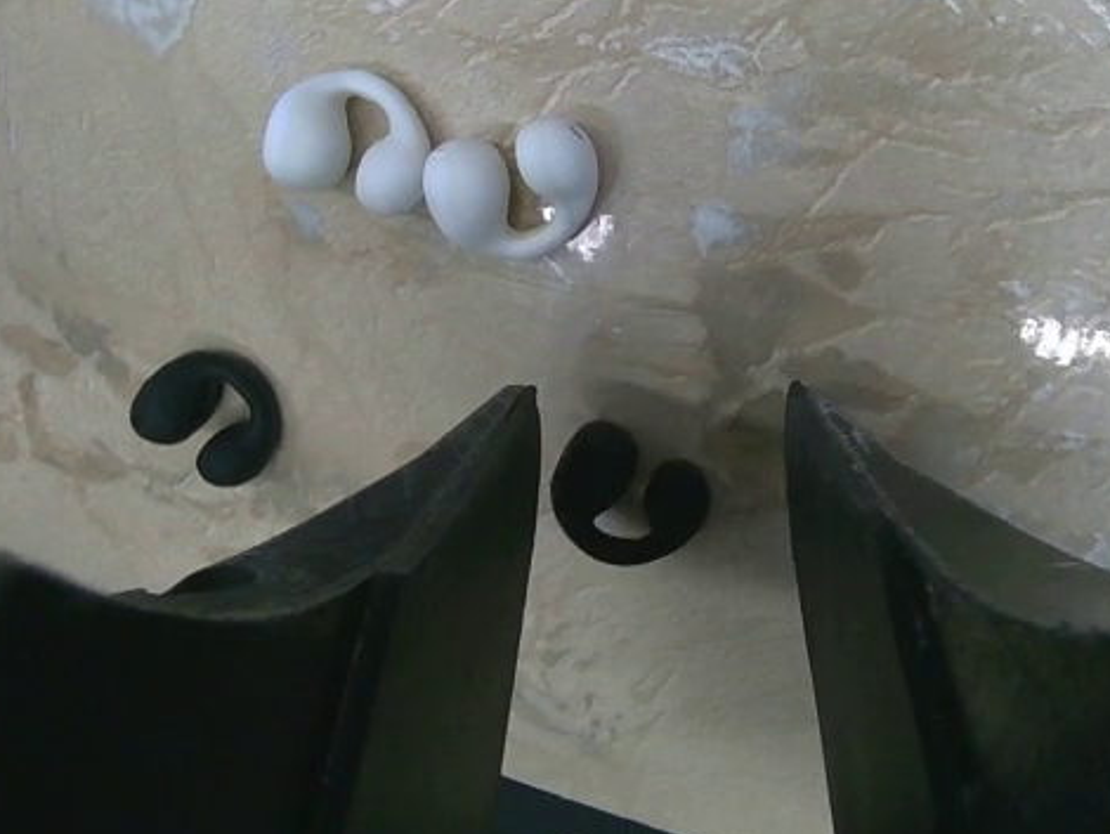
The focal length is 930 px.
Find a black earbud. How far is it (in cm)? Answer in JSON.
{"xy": [180, 398], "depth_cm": 17.4}
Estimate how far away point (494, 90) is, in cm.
15.4
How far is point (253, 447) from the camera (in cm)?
17.7
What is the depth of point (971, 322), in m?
0.145
